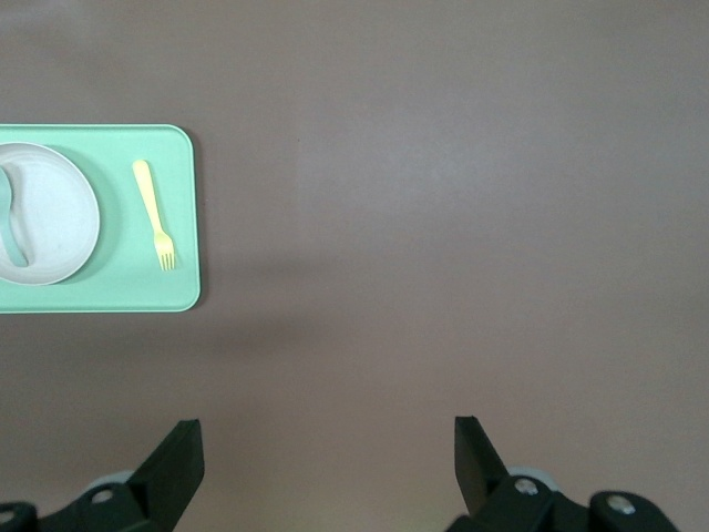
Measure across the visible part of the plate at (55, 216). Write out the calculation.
Real size ≈ 19.2 cm
Opposite edges: (50, 149), (50, 284)
Apparent size = 284 - 149 = 135 px
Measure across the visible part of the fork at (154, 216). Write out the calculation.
Real size ≈ 16.0 cm
Opposite edges: (137, 160), (171, 269)
Apparent size = √((171 - 137)² + (269 - 160)²) = 114 px
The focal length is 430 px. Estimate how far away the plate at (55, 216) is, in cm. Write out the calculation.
Depth = focal length × real size / apparent size = 430 × 19.2 / 135 = 61.2 cm
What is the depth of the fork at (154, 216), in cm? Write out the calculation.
Depth = focal length × real size / apparent size = 430 × 16.0 / 114 = 60.4 cm
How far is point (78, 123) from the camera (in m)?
0.594
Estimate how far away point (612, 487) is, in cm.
69.4
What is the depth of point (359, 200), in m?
0.619
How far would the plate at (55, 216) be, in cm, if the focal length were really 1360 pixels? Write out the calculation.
Depth = focal length × real size / apparent size = 1360 × 19.2 / 135 = 193.4 cm
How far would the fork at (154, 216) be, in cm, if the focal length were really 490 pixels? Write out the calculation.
Depth = focal length × real size / apparent size = 490 × 16.0 / 114 = 68.8 cm
